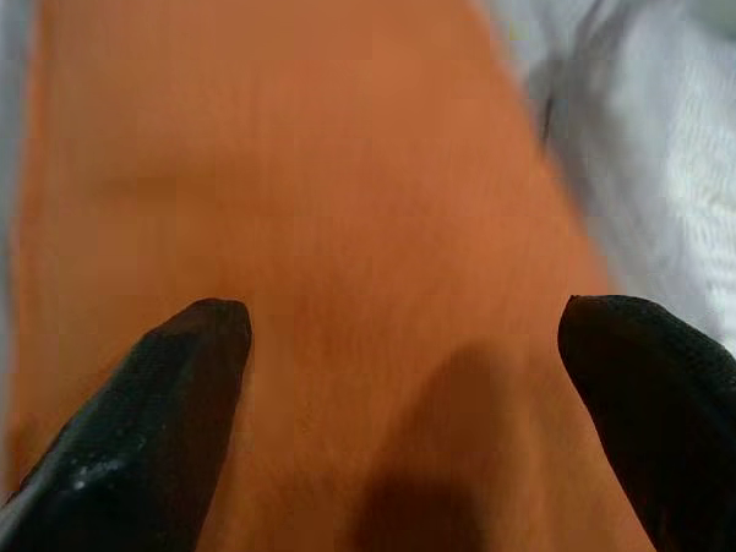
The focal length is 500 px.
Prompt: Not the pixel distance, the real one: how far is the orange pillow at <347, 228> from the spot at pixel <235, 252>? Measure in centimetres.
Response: 2.8 cm

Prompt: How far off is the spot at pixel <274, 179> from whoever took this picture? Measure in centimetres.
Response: 12.9 cm

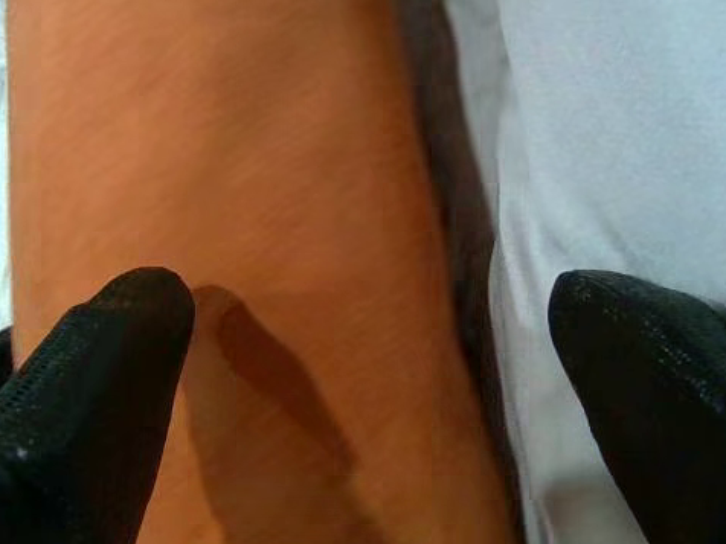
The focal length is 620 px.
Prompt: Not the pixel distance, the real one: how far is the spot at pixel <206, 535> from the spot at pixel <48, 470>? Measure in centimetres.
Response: 5.4 cm

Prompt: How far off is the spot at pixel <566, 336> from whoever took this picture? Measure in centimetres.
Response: 9.9 cm

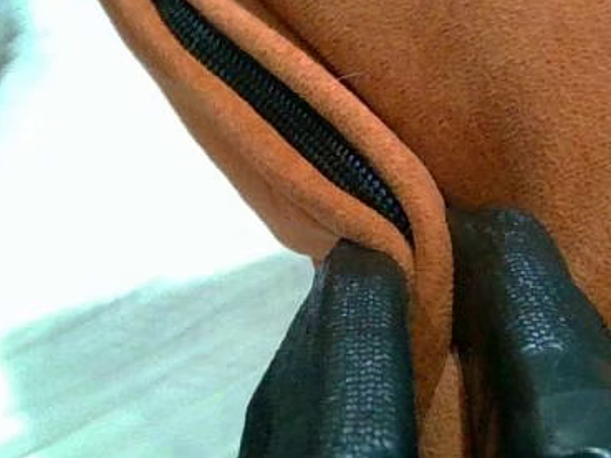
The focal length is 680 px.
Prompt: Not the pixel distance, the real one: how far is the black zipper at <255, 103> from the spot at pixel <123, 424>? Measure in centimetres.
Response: 34.3 cm

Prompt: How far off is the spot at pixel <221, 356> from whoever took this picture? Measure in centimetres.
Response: 43.5 cm

